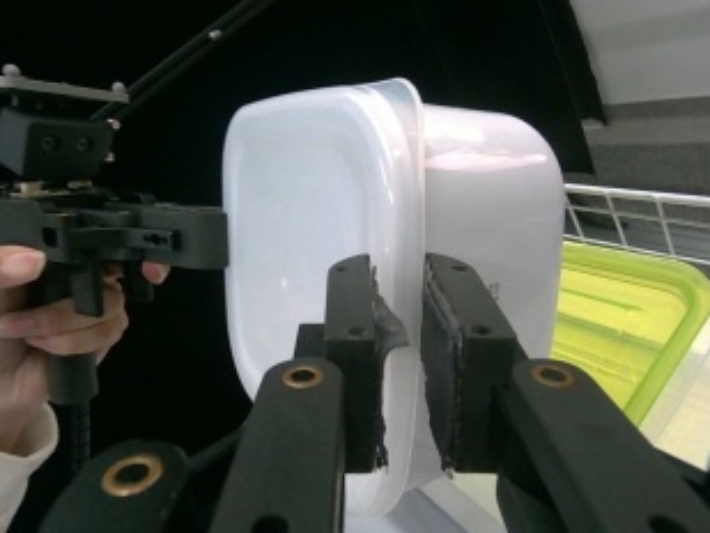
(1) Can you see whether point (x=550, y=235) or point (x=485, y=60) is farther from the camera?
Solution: Point (x=485, y=60).
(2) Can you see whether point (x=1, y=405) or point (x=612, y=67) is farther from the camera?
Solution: Point (x=612, y=67).
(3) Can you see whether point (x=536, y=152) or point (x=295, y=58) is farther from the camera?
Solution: Point (x=295, y=58).
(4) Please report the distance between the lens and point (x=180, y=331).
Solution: About 1167 mm.
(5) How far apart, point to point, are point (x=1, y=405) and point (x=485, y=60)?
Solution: About 1347 mm.
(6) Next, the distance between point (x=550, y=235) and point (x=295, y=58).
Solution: About 1139 mm.
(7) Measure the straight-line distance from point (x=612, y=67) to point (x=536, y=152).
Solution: About 1681 mm.
